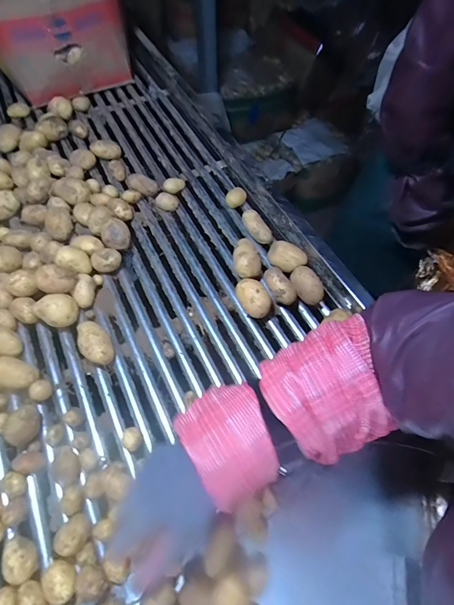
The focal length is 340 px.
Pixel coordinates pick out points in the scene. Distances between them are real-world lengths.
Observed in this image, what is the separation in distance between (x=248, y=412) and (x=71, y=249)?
17.05 inches

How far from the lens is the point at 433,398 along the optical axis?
0.255 metres

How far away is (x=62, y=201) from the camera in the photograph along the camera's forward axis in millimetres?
661

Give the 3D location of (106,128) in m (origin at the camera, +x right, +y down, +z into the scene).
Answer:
(-0.293, -0.423, 0.829)

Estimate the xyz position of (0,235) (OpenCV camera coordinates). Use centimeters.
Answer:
(-42.1, -12.5, 63.7)

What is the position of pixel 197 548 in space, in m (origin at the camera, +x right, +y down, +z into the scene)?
(-0.034, 0.291, 0.404)

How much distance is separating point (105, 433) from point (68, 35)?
2.801ft

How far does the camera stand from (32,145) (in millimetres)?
731

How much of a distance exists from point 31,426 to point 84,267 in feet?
0.857

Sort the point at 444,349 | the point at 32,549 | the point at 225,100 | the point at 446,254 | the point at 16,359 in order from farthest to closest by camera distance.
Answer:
the point at 225,100 → the point at 446,254 → the point at 16,359 → the point at 32,549 → the point at 444,349

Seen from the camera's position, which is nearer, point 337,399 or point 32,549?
point 337,399

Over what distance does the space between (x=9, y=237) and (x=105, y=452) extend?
1.365 feet

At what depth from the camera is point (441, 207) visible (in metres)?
0.655

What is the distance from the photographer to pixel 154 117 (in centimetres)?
84.3

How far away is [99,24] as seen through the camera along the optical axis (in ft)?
2.533

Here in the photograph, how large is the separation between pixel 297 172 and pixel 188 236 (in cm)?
109.1

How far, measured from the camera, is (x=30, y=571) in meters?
0.383

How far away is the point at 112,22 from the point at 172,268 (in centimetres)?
62.3

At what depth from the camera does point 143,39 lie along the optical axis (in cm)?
93.3

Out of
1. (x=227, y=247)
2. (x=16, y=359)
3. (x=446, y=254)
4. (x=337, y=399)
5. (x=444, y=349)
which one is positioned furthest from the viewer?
(x=446, y=254)

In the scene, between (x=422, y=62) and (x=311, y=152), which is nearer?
(x=422, y=62)

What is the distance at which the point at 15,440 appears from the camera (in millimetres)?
441

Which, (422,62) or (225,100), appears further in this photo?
(225,100)
